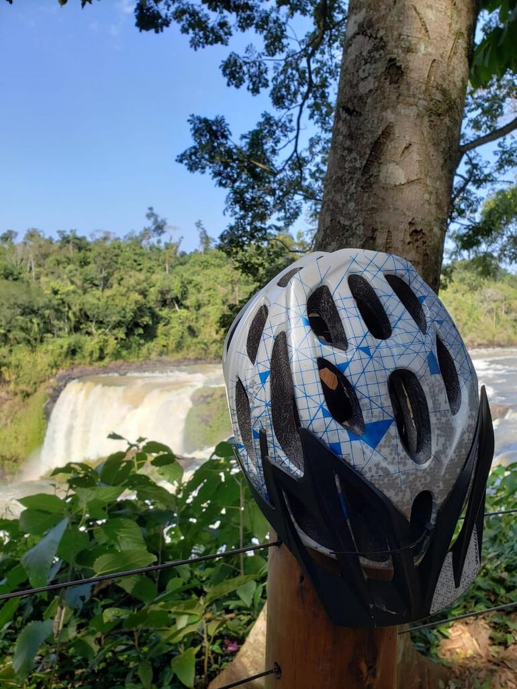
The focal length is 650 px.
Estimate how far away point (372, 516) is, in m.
0.501
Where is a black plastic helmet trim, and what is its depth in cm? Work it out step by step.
Location: (392, 528)
Endpoints: (270, 524), (481, 534)
Size in pixels = √((481 - 270)² + (534 - 524)²) = 211 px
Physical size ≈ 16.6 cm
Depth = focal length · physical size / size in pixels = 650 · 16.6 / 211 = 51.1 cm
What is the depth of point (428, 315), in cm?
54.9
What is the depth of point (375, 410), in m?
0.498
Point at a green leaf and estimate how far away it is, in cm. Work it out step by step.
Location: (43, 555)
Endpoints: (30, 584), (65, 517)
Size in pixels = √((65 - 30)² + (584 - 517)²) = 76 px
Physical size ≈ 8.5 cm
Depth = focal length · physical size / size in pixels = 650 · 8.5 / 76 = 72.7 cm
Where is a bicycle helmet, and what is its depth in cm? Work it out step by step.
Location: (363, 433)
Endpoints: (316, 254), (410, 620)
Size in pixels = √((410 - 316)² + (620 - 254)²) = 378 px
Physical size ≈ 30.1 cm
Depth = focal length · physical size / size in pixels = 650 · 30.1 / 378 = 51.8 cm
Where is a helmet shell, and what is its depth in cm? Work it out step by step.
Location: (357, 371)
Endpoints: (248, 304), (468, 449)
Size in pixels = √((468 - 248)² + (449 - 304)²) = 263 px
Physical size ≈ 21.2 cm
Depth = focal length · physical size / size in pixels = 650 · 21.2 / 263 = 52.4 cm
